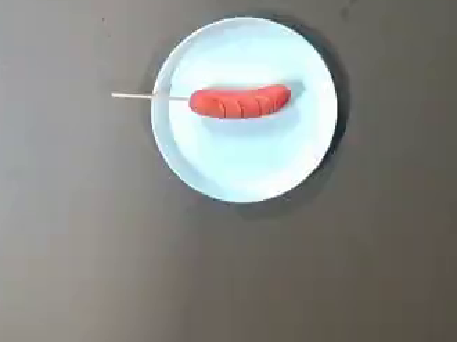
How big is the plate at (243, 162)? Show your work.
Real size ~ 18.6 cm
Edges: (169, 168), (317, 52)
Apparent size = sqrt((317 - 169)**2 + (168 - 52)**2) = 188 px
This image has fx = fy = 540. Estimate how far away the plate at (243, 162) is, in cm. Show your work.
Depth = focal length * real size / apparent size = 540 * 18.6 / 188 = 53.4 cm
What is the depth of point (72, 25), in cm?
53.6
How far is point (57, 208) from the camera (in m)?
0.581
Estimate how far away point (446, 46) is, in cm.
52.8
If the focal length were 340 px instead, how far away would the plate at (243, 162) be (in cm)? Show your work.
Depth = focal length * real size / apparent size = 340 * 18.6 / 188 = 33.6 cm
